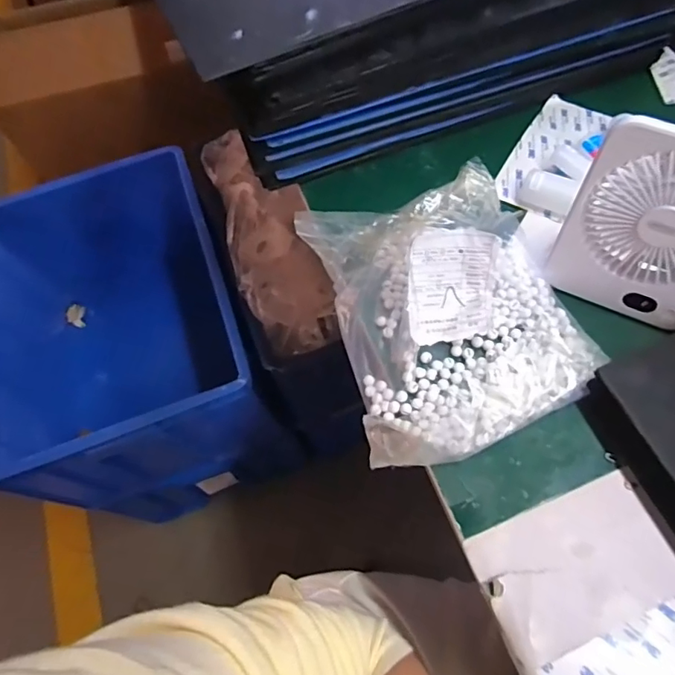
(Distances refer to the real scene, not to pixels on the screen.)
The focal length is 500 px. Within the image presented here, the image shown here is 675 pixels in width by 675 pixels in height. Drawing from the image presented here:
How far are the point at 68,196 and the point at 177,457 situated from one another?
1.827ft

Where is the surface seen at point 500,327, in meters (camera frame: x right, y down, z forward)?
(0.145, -0.009, 0.434)

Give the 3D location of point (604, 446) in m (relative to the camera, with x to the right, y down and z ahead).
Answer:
(0.213, 0.087, 0.385)

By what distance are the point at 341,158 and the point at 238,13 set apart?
164mm

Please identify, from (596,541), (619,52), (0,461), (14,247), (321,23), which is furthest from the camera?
(14,247)

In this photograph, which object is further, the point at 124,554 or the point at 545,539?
the point at 124,554

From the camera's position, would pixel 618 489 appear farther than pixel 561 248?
No

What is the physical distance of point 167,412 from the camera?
0.74 metres

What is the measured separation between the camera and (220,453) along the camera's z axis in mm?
943

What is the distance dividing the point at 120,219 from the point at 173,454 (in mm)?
534

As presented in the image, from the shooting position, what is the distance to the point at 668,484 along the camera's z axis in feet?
1.11

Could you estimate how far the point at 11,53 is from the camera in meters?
1.51

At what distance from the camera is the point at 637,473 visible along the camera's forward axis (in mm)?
366

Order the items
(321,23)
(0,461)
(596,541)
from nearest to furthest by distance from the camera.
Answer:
(596,541) → (321,23) → (0,461)

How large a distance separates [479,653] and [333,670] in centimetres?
31.1

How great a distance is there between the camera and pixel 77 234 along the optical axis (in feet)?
3.48

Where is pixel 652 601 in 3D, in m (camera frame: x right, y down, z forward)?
(0.219, 0.184, 0.334)

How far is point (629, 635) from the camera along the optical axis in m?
0.33

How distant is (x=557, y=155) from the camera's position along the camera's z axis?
1.606ft

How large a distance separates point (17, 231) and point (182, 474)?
1.836 ft

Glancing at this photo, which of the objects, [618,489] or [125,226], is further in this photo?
[125,226]

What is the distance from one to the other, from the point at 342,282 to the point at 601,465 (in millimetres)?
257

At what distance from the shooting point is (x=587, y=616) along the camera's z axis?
0.34m
